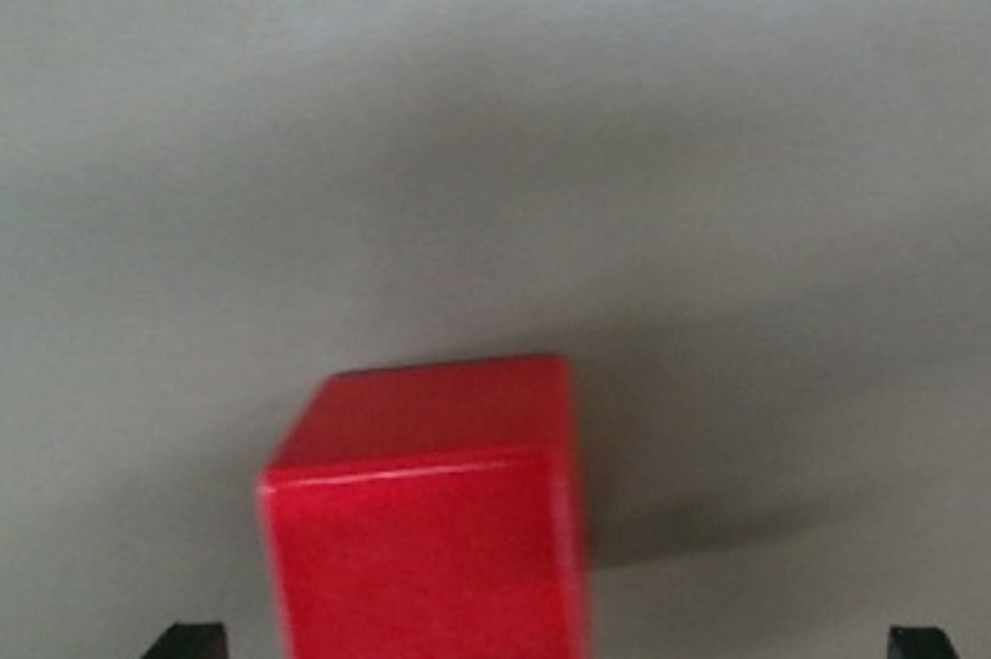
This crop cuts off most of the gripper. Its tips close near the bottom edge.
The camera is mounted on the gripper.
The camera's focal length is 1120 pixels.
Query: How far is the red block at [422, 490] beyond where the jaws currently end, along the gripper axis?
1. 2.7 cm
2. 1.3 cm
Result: 1
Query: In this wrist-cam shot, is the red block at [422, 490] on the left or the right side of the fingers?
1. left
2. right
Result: 1
